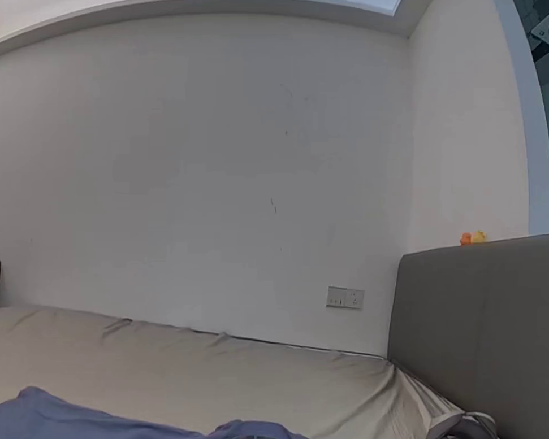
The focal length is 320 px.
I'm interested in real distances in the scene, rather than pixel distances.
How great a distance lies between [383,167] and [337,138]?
27.4 cm

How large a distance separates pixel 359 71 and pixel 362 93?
0.152m

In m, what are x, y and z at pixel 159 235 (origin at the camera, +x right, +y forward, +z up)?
(-0.565, 1.520, -0.065)

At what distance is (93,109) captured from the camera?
163.7 cm

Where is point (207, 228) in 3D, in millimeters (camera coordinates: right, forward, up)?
(-319, 1530, -38)

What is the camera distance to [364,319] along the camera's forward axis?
1465mm

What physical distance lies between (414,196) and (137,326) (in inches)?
58.61

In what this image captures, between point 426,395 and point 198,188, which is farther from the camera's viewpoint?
point 198,188

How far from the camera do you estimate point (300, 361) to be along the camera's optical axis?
1.148m

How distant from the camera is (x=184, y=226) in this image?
153.0 cm

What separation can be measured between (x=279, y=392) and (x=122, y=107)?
1.654 m

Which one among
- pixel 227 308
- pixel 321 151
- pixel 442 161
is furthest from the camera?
pixel 321 151

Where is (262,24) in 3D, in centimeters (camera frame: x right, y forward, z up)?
(-5.3, 174.8, 118.6)

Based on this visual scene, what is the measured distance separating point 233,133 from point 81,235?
0.955m

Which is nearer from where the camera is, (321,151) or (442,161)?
(442,161)

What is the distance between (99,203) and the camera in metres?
1.544

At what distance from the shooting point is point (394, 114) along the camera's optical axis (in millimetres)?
1652

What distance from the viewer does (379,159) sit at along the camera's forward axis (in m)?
1.604

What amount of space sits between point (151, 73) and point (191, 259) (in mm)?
1108

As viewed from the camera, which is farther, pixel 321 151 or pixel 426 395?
pixel 321 151

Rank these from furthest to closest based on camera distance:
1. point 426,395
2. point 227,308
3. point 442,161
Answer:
point 227,308
point 442,161
point 426,395

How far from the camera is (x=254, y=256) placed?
1511 mm

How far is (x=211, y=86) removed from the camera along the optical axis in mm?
1661
